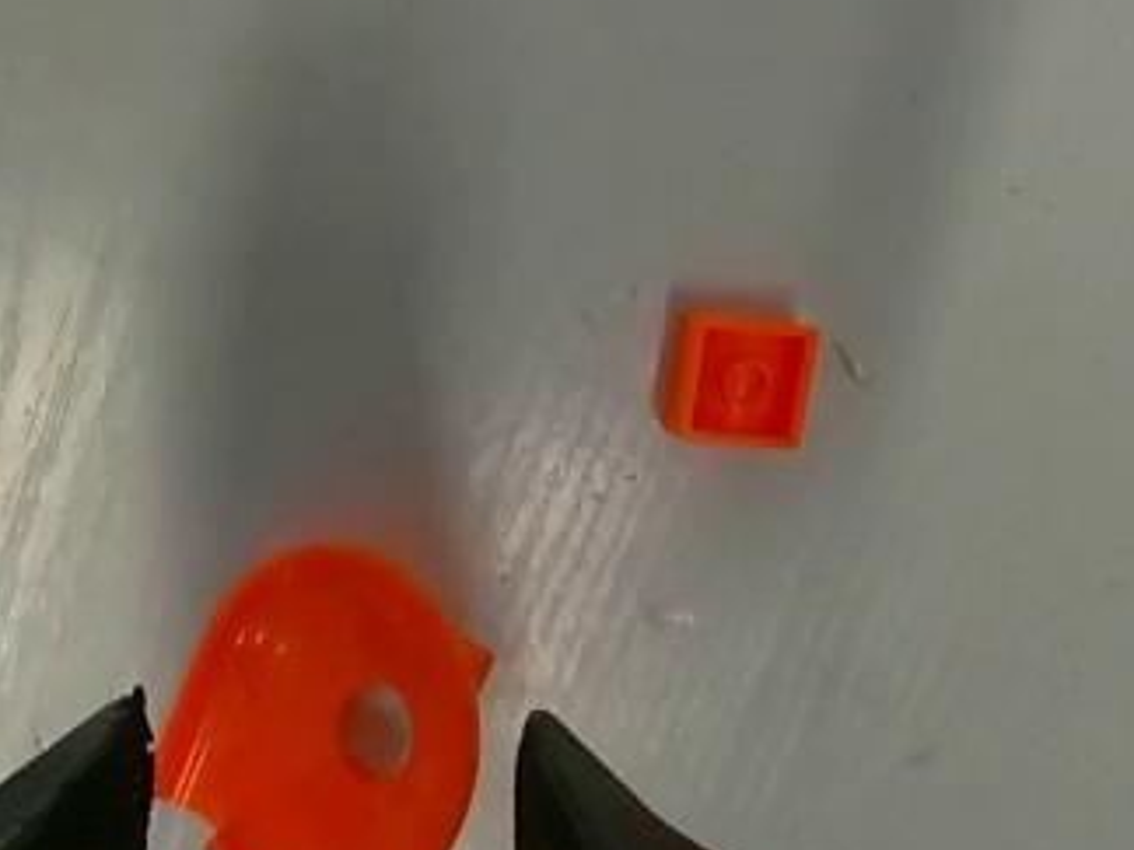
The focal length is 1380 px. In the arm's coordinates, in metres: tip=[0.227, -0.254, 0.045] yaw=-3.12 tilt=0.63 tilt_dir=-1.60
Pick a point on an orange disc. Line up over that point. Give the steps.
Orange disc: pixel (334, 823)
Where the gripper would land: (328, 644)
Offset right in the image ≈ 0.001 m
Offset up in the image ≈ -0.023 m
Image right, in the arm's axes = (cos(yaw), sin(yaw)) = (cos(-3.12), sin(-3.12)) = (-1.000, -0.022)
Image up, in the arm's axes = (-sin(yaw), cos(yaw)) = (0.022, -1.000)
Move = offset right × image right + offset up × image up = 0.001 × (-1.000, -0.022) + (-0.023) × (0.022, -1.000) = (-0.002, 0.023) m
Goal = tip + move = (0.227, -0.254) + (-0.002, 0.023) = (0.225, -0.231) m
Length of the move = √((-0.002)² + 0.023²) = 0.023 m
Lined up already (within 0.02 m)? 0.023 ≥ 0.02, so no
